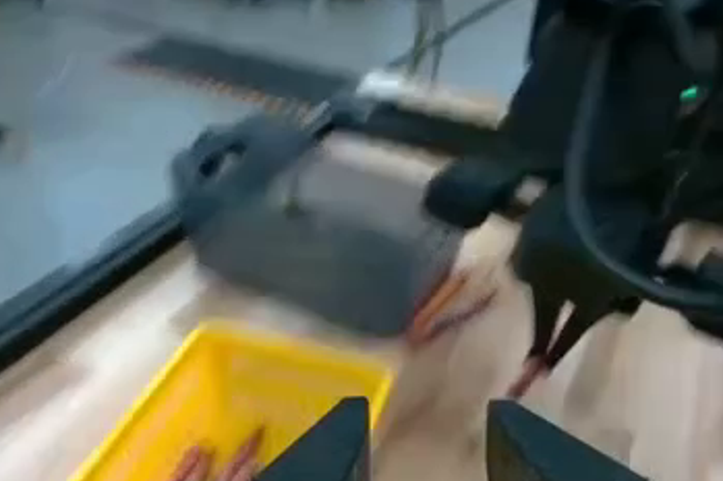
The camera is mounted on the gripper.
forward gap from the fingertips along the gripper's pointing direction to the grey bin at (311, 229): 31.4 cm
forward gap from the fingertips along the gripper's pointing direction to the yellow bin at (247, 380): 24.3 cm
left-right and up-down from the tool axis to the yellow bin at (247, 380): left: 8.0 cm, down: 10.9 cm
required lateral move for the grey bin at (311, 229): left
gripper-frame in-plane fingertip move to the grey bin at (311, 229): left: 4.8 cm, down: 4.0 cm
